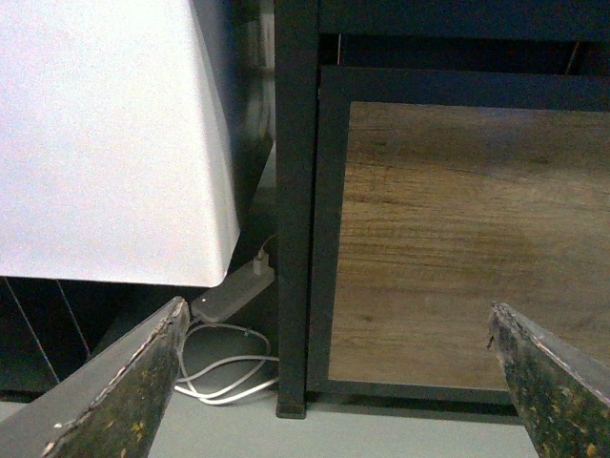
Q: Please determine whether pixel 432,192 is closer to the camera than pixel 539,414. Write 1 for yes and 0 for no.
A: 0
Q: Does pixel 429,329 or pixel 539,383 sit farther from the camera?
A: pixel 429,329
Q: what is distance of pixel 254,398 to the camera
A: approximately 66.0 centimeters
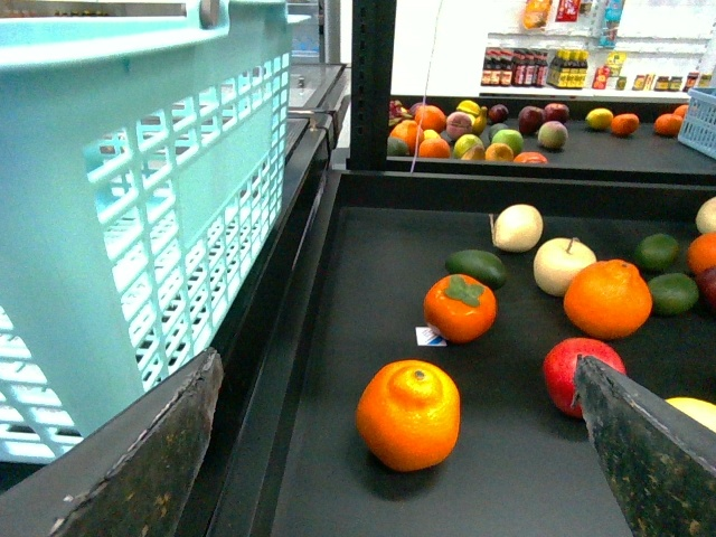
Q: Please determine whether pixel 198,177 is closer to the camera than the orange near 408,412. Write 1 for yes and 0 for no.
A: 1
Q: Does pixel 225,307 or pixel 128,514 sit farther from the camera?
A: pixel 225,307
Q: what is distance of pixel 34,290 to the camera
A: approximately 14.0 centimeters
